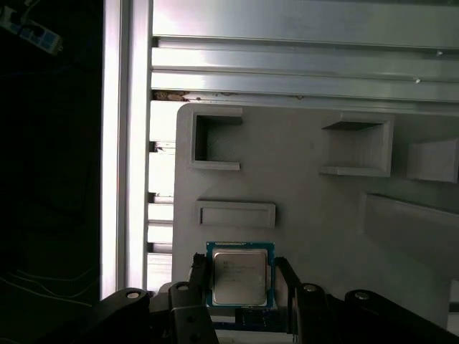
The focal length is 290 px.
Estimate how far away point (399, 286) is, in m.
0.219
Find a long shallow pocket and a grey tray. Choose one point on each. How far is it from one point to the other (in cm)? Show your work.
Long shallow pocket: at (236, 213), depth ≈ 20.7 cm
Grey tray: at (323, 229), depth ≈ 21.6 cm
Difference across the image ≈ 6.8 cm
Depth difference = 21.6 - 20.7 = 0.9 cm
Distance = √(difference across the image² + depth difference²) = √(6.8² + 0.9²) = 6.9 cm
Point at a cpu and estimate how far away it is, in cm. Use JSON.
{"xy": [240, 274], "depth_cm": 15.5}
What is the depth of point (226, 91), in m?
0.219
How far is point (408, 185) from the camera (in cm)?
21.4
